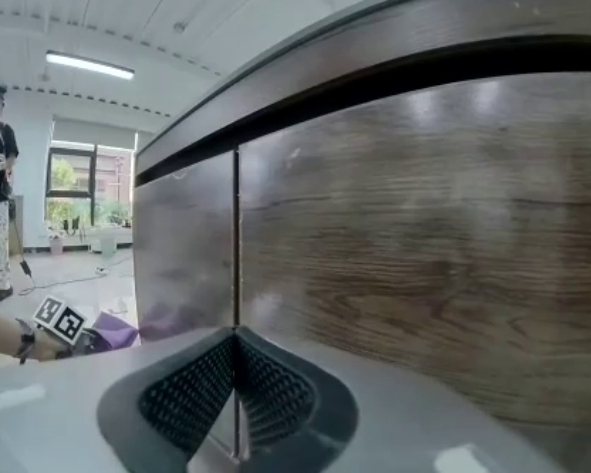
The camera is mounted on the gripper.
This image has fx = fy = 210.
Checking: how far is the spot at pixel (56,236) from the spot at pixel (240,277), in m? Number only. 4.14
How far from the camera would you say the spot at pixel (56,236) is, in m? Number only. 2.09
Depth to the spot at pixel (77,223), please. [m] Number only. 2.68
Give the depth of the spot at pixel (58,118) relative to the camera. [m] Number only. 2.08
